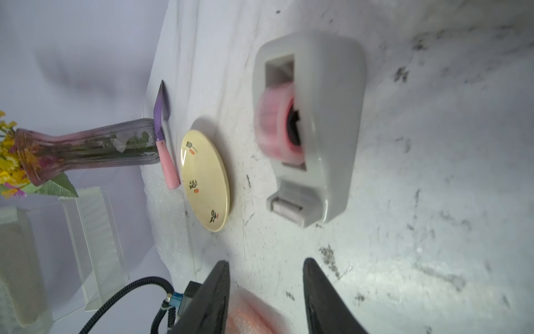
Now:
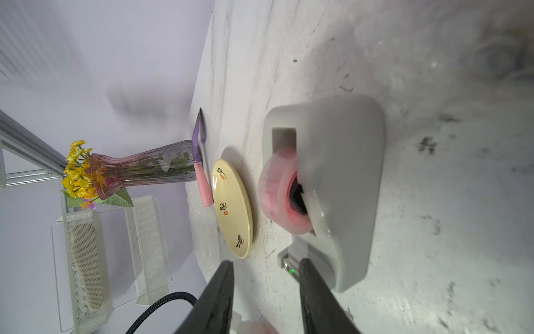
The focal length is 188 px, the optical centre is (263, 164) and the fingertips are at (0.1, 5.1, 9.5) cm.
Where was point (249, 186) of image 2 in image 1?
[225, 155]
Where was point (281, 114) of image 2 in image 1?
[277, 44]
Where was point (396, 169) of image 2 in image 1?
[375, 101]
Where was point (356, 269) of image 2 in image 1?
[339, 200]
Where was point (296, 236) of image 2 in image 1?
[282, 181]
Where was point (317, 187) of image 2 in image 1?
[314, 109]
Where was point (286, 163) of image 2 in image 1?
[281, 94]
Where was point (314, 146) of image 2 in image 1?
[312, 68]
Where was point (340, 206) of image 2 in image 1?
[332, 132]
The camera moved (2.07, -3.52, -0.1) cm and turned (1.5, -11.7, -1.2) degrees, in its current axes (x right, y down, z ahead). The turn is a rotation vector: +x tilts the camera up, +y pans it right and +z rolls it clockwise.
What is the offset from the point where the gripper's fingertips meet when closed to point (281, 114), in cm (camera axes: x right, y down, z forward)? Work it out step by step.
Same point in image 1: (277, 44)
Lens distortion: small
Without the rotation = (277, 44) rotated by (-1.5, 11.7, 1.2) degrees = (319, 47)
Disparity in y = 47 − 114 = -67 px
Pixels from centre = 47 − 164 = -117 px
Depth = (focal length × move down − pixels from centre × move ahead) / disparity = (188 × (-3.52) − (-117) × (-0.1)) / (-67) = (-661.76 − 11.7) / (-67) = -673.46 / (-67) = 10.1 cm
Right of the camera ≈ 1.0 cm
Down from the camera ≈ -2.5 cm
From the fingertips = (right, down, depth) − fingertips = (1.0, -2.5, 10.1) − (0.1, 5.1, 9.5) = (0.9, -7.6, 0.6) cm
Would the fingertips close on that exact spot? no
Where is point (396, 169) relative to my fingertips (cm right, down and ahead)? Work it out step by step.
Same point in image 1: (375, 101)
Lens distortion: small, but non-square pixels can throw off triangulation
Estimated depth ≈ 10.6 cm
Right of the camera = (x − centre x) × depth / focal length = (396 − 263) × 10.6 / 188 = 7.5 cm
Down from the camera = (y − centre y) × depth / focal length = (169 − 164) × 10.6 / 188 = 0.3 cm
From the fingertips = (right, down, depth) − fingertips = (7.5, 0.3, 10.6) − (0.1, 5.1, 9.5) = (7.4, -4.8, 1.1) cm
Would the fingertips close on that exact spot? no
